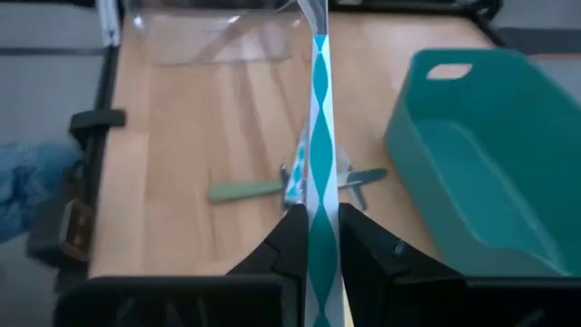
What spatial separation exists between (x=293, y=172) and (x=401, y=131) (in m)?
0.137

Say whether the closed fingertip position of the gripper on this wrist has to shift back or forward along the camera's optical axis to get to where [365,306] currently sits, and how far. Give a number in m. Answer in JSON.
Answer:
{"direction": "back", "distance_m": 0.036}

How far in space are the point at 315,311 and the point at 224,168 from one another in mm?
270

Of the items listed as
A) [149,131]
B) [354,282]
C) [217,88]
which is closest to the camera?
[354,282]

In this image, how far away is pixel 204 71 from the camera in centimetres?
42.8

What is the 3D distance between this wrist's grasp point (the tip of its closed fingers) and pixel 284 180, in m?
0.233

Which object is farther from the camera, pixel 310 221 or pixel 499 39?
pixel 499 39

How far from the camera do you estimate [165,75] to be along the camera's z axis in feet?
1.348

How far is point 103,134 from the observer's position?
0.341 m

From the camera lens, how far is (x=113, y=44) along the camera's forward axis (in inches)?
16.94

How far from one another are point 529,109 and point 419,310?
1.410ft

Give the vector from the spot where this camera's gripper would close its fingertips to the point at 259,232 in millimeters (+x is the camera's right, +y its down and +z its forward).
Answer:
(-45, 51, 192)

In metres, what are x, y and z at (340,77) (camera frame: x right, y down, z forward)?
(0.077, -0.139, 0.469)

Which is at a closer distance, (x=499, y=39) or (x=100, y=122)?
(x=100, y=122)

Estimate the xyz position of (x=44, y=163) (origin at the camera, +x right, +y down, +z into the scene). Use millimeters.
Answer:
(-263, -1, 306)

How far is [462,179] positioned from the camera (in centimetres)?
38.2

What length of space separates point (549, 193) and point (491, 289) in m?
0.427

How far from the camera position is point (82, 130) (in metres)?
0.340

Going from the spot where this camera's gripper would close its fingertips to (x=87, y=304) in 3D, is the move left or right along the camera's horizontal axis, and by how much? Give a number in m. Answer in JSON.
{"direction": "left", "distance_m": 0.036}

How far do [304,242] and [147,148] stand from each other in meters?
0.318

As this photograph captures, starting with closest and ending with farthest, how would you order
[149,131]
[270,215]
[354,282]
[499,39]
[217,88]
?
[354,282]
[270,215]
[149,131]
[217,88]
[499,39]

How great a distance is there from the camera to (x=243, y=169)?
0.343 metres

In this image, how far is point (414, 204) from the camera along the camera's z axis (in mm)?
350

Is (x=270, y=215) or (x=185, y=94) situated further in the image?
(x=185, y=94)

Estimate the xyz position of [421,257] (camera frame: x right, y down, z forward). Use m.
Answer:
(0.029, 0.021, 0.065)

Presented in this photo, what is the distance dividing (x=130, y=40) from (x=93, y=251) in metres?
0.327

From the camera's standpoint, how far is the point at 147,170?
1.060ft
